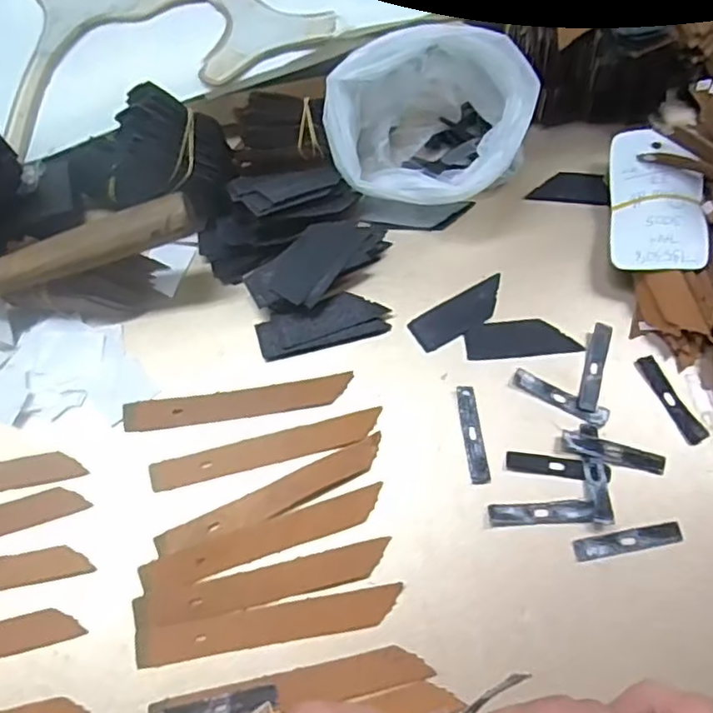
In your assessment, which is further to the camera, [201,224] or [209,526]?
[201,224]

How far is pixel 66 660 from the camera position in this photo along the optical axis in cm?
30.1

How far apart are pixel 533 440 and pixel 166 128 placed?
26.9 centimetres

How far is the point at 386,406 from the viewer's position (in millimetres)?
350

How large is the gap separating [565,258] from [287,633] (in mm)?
266

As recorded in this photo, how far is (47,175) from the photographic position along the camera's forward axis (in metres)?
0.40

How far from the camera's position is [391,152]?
42.1cm

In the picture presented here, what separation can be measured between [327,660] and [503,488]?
0.395 ft

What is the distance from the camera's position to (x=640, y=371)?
353 millimetres

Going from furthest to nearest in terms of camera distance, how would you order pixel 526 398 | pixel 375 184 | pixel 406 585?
pixel 375 184 > pixel 526 398 > pixel 406 585

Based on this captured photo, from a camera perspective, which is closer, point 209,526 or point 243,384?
point 209,526

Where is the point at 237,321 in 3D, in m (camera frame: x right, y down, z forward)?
(-0.071, -0.021, 0.376)

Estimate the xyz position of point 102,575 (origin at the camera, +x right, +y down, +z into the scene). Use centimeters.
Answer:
(-12.7, 11.0, 31.6)

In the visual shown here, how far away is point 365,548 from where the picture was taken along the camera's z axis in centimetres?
31.9

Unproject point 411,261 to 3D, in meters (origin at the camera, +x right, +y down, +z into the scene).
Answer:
(0.034, -0.059, 0.393)

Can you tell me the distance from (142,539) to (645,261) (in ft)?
1.03

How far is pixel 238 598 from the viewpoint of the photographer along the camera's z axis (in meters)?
0.31

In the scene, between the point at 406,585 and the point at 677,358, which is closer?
the point at 406,585

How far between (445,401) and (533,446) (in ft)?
0.17

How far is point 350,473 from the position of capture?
0.34 m

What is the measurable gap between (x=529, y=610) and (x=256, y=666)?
132 millimetres

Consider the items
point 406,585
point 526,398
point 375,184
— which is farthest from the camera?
point 375,184

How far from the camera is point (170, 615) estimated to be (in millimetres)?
305
